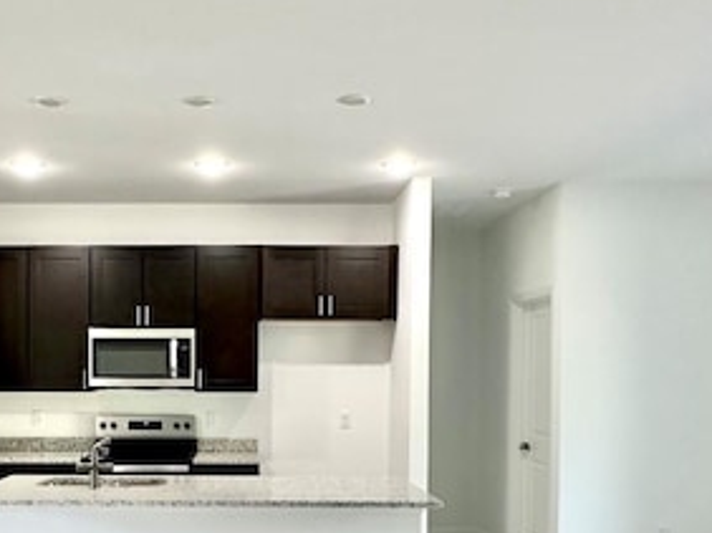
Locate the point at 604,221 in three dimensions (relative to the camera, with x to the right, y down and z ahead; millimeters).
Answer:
(1590, -251, 5859)

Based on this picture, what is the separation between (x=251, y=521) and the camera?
3703 millimetres

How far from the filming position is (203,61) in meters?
3.35

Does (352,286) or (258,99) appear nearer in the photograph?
(258,99)

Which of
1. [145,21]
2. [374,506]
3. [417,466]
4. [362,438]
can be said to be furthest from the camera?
[362,438]

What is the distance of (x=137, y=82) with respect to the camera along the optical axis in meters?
3.52

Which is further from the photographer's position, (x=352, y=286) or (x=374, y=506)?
(x=352, y=286)

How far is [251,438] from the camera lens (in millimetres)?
5950

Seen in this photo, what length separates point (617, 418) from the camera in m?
5.65

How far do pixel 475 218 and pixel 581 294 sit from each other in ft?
4.73

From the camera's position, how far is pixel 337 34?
3173 millimetres

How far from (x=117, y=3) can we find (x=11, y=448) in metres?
3.93

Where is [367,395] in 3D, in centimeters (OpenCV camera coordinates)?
(7, 98, 615)

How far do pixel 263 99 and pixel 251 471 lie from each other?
2.76m

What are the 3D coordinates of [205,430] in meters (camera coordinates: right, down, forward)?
(-1.12, 1.23, 5.89)

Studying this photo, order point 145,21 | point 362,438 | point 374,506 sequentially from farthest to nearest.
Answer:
point 362,438, point 374,506, point 145,21

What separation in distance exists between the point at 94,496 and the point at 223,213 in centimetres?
290

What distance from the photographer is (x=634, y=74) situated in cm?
376

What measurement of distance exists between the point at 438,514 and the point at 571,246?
2.75 m

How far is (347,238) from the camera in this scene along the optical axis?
6.08 metres

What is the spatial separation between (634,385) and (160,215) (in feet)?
11.3

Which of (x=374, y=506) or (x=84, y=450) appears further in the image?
(x=84, y=450)

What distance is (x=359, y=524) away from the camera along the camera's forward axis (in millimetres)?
3764
